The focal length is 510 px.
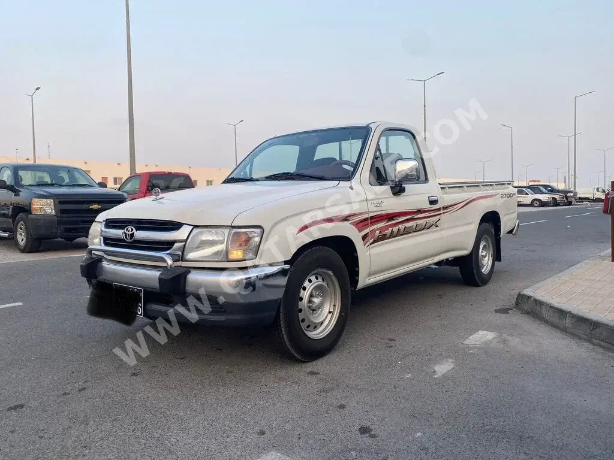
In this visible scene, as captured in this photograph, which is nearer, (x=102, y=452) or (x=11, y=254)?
(x=102, y=452)

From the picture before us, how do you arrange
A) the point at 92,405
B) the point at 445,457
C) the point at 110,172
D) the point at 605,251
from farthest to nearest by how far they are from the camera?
the point at 110,172 > the point at 605,251 > the point at 92,405 > the point at 445,457

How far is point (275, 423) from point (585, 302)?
3622 millimetres

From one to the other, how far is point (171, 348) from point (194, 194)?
1255 mm

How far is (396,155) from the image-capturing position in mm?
5004

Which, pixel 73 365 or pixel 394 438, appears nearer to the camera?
pixel 394 438

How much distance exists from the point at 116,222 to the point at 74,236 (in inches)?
258

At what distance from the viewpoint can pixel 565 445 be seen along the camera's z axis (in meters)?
2.63

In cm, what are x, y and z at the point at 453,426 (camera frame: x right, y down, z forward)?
(81, 109, 283)

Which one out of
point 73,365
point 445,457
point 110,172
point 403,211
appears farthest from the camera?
point 110,172

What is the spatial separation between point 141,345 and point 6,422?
1357mm

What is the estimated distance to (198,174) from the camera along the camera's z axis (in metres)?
74.0

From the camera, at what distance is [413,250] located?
4.90 metres

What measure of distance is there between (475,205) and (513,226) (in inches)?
63.9

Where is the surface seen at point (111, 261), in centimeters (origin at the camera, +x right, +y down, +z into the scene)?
(-146, 24, 382)

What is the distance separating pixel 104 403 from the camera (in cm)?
314

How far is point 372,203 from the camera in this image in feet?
14.2

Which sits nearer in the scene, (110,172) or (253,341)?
(253,341)

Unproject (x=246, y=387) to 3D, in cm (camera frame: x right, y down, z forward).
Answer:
(-40, 104, 336)

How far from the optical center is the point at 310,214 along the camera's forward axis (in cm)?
370

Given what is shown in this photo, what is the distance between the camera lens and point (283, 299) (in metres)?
3.43

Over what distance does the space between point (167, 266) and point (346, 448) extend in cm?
162

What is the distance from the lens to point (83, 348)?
4.16 metres
